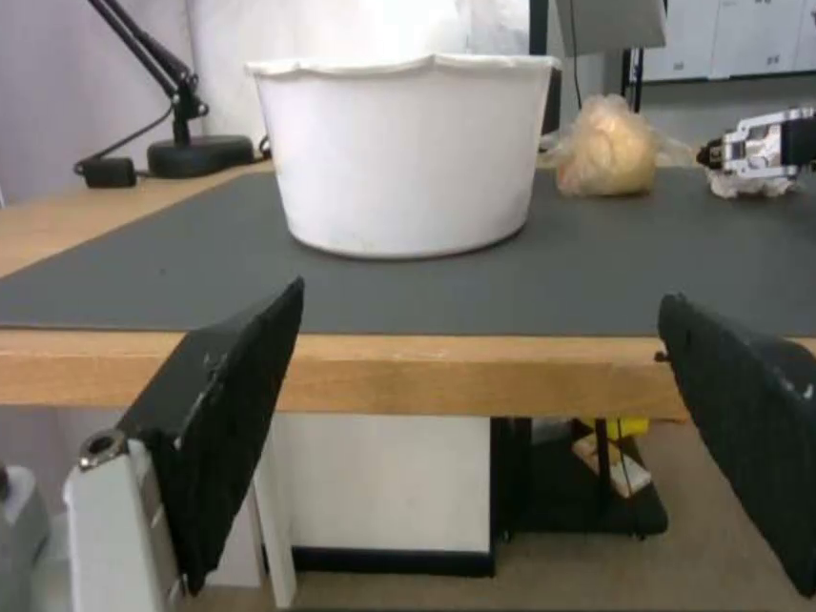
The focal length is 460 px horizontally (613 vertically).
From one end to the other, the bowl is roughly 184 mm.
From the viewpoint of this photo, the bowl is 278 mm away.
